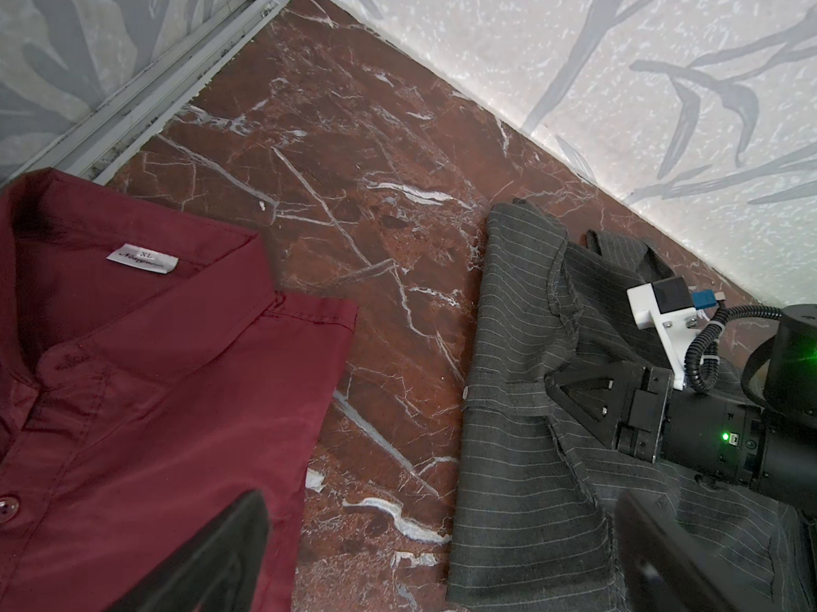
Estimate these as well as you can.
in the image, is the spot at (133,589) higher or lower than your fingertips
In the image, the spot at (133,589) appears lower than the fingertips.
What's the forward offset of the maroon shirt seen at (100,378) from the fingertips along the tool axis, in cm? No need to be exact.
About 11 centimetres, forward only.
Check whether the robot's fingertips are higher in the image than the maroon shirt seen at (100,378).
No.
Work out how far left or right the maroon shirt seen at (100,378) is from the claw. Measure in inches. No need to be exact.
Something like 8 inches to the left.
